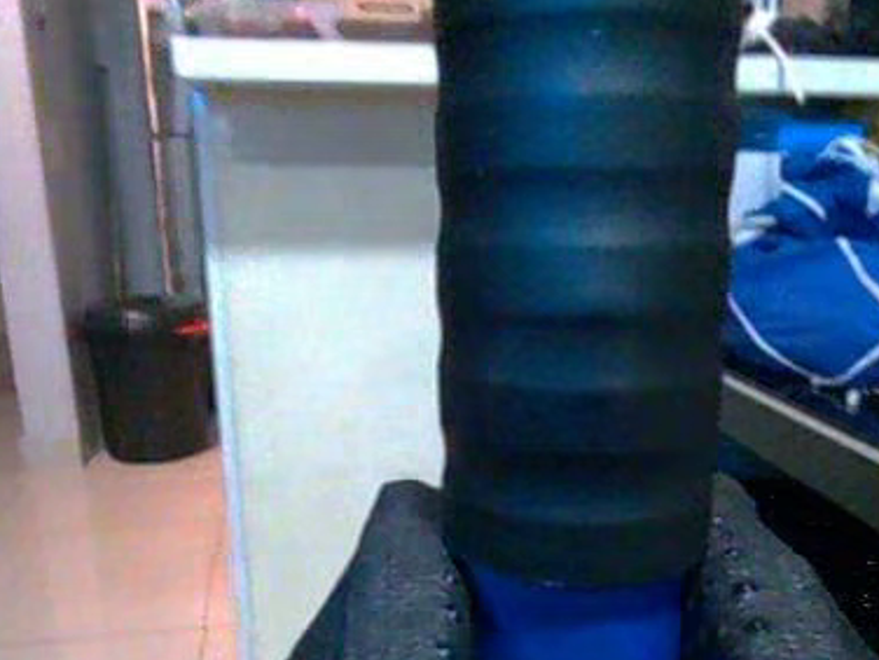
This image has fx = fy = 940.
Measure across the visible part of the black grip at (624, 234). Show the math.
True span ~ 2.2 cm
Endpoints: (440, 234), (725, 234)
Apparent span = 725 - 440 = 285 px
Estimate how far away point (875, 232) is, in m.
0.937
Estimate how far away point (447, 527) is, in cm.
7.7
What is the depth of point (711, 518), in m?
0.084
